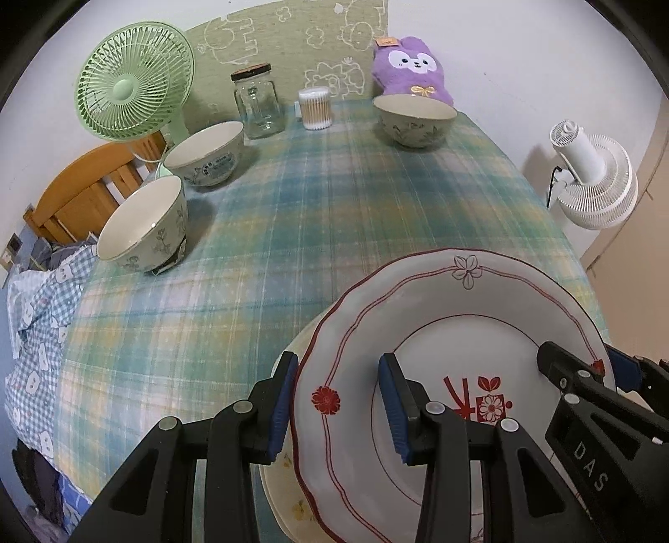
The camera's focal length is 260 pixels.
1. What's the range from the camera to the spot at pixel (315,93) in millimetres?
334 mm
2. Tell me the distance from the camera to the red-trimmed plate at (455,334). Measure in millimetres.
132 mm
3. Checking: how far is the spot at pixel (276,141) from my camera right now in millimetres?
380 mm
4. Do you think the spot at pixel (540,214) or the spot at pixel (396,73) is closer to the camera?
the spot at pixel (540,214)
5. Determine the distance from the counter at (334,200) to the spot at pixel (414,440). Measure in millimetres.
259 mm
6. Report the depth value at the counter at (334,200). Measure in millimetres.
277 mm
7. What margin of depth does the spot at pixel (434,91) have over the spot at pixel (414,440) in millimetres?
252 mm
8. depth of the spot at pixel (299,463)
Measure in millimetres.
79 mm
